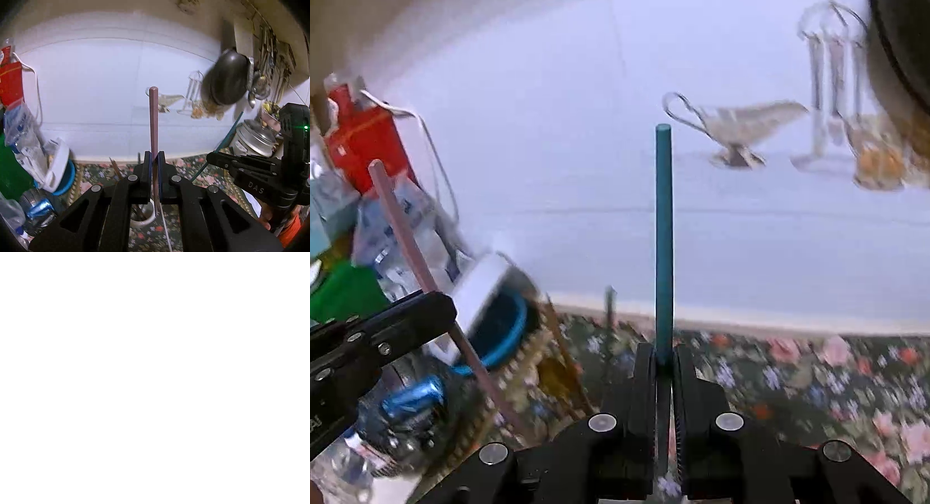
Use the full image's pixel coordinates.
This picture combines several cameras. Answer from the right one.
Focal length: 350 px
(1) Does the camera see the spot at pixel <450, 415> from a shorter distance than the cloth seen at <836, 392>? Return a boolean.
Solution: False
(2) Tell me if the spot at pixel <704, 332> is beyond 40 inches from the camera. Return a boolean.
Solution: False
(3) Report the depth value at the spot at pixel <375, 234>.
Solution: I'd say 0.401 meters.
